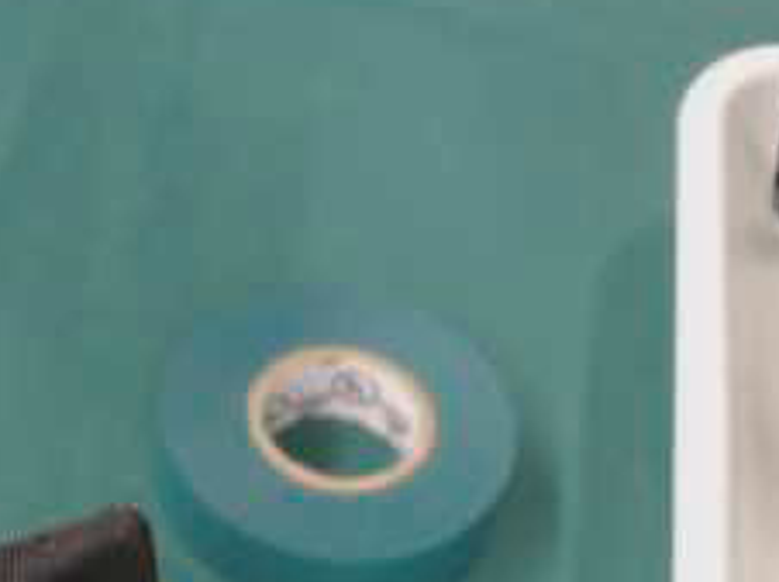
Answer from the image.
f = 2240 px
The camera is 35.3 cm above the work surface.
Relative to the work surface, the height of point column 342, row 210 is 0.0 cm.
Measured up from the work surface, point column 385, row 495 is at 1.7 cm.
